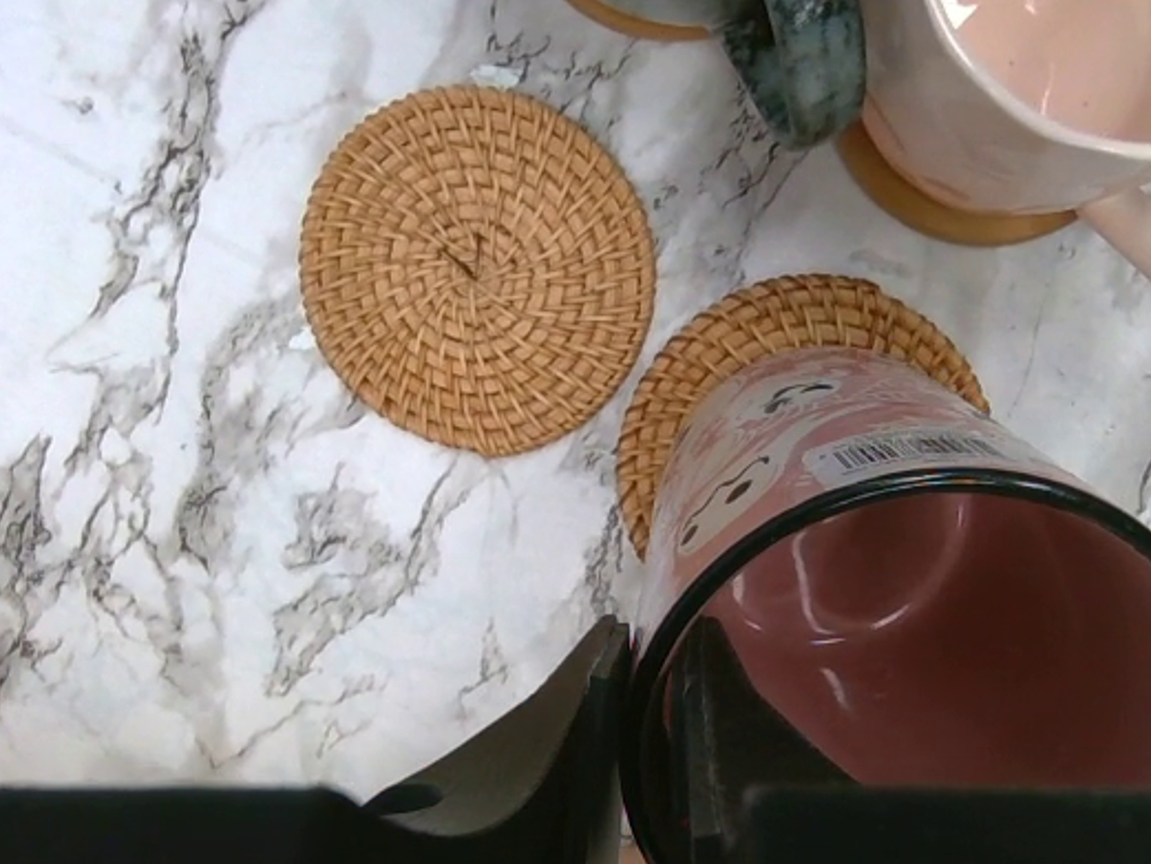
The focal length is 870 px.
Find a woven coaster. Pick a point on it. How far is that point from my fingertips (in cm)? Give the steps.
Where the fingertips would meet: pixel (655, 636), depth ≈ 14.9 cm
Woven coaster: pixel (480, 250), depth ≈ 23.8 cm
Forward = object depth - fingertip depth = 23.8 - 14.9 = 8.9 cm
Right of the fingertips ≈ -5.3 cm
Down from the fingertips ≈ -9.5 cm
Total distance = sqrt(forward^2 + right^2 + down^2) = sqrt(8.9^2 + (-5.3)^2 + (-9.5)^2) = 14.1 cm
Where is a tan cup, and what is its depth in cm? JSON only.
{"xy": [1010, 107], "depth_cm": 14.4}
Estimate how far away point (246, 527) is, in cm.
25.8
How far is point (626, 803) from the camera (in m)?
0.124
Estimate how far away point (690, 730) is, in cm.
9.5
